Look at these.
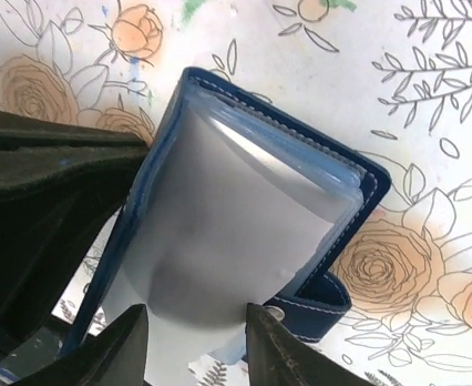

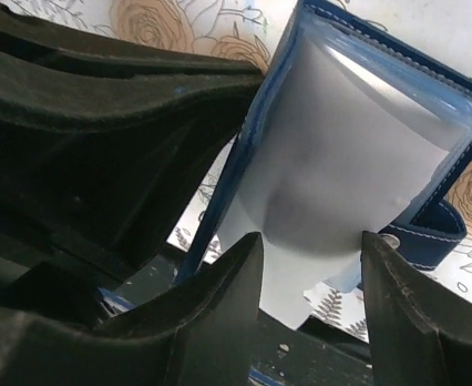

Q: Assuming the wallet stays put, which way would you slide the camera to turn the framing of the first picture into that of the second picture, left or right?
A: left
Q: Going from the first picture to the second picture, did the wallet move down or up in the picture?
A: up
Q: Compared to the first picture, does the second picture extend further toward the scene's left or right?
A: left
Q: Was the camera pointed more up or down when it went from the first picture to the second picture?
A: down
